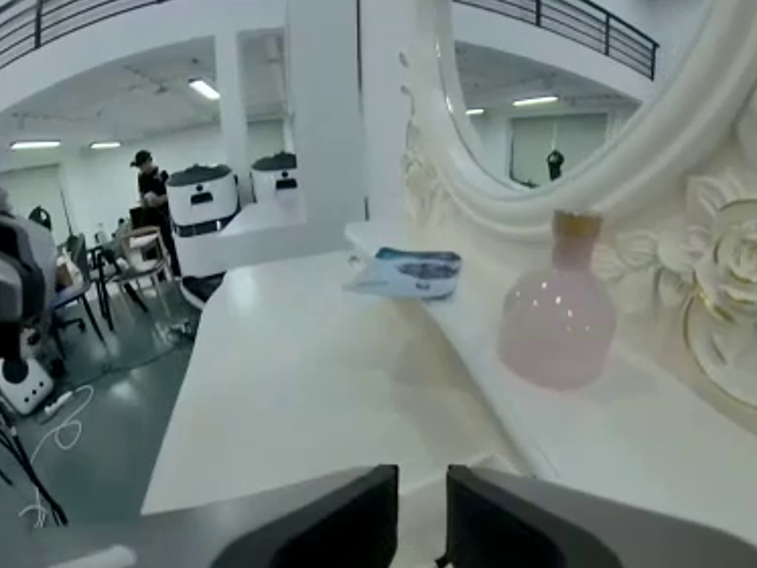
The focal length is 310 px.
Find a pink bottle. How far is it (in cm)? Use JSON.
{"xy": [559, 317], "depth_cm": 17.6}
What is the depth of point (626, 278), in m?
0.210
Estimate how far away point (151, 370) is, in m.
1.548
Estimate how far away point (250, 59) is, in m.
2.827
